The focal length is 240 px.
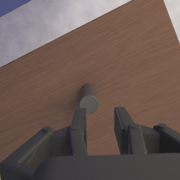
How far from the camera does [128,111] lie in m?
0.43

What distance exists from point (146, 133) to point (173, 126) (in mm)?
335

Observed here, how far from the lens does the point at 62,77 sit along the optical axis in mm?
409

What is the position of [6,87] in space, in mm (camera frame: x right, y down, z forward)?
(-145, -4, 412)

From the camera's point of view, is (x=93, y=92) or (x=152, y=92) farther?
(x=152, y=92)

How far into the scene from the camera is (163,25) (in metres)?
0.39

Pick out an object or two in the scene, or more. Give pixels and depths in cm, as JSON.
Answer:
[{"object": "cylinder", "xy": [89, 98], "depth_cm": 34.4}]

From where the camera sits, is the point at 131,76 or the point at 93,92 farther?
the point at 131,76

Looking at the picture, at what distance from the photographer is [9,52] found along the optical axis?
3.715ft

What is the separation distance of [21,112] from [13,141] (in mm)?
60

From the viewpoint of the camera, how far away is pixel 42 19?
109.2 centimetres

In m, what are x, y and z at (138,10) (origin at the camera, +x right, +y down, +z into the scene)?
(0.077, -0.126, 0.380)

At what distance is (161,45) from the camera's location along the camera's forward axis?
15.59 inches

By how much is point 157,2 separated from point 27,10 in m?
0.83

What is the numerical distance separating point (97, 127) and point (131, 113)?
0.07 m

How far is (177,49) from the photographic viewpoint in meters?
0.40

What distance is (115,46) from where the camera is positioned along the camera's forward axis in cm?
39.5
